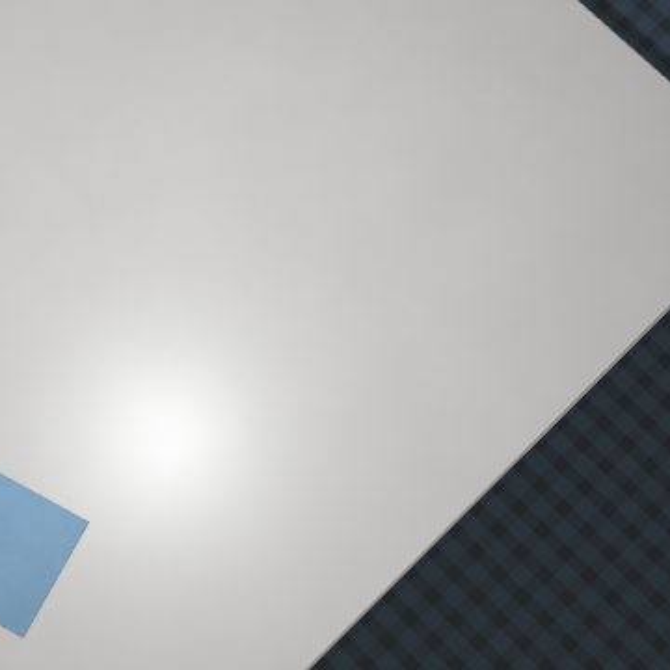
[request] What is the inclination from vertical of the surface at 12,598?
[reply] approx. 90 deg
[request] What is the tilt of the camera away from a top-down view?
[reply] approx. 16 deg
